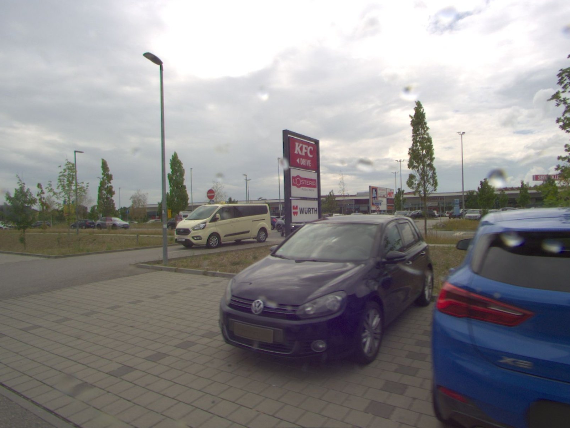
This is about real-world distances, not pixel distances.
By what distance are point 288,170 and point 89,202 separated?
234 ft

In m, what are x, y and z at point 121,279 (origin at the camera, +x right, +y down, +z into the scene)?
(-3.95, 1.53, 8.74)

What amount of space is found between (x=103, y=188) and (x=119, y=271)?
30.6 meters

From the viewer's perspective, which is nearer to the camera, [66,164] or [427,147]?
[427,147]

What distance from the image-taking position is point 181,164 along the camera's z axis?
102ft

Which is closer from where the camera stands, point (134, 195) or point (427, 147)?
point (427, 147)

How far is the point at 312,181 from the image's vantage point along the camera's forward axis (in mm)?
14710

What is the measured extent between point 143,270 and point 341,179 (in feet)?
120

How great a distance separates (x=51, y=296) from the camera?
712 cm

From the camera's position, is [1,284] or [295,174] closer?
[1,284]

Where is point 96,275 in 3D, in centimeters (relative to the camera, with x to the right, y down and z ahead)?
(-479, 152, 925)

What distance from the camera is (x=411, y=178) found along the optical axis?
18.1m

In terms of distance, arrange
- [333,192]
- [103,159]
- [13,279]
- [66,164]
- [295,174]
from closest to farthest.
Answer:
[13,279]
[295,174]
[66,164]
[103,159]
[333,192]

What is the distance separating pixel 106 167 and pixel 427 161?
32046 mm

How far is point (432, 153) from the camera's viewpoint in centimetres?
1792

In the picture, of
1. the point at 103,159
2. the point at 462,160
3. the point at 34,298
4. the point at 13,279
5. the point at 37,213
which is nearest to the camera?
the point at 34,298

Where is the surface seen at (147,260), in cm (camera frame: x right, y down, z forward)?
(-460, 152, 1210)

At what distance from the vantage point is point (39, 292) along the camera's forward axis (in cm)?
759

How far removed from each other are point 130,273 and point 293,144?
725 cm

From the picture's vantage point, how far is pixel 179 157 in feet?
102

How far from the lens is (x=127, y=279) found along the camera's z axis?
875 cm

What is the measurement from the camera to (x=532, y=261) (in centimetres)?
202

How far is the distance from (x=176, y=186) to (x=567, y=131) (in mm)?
27843
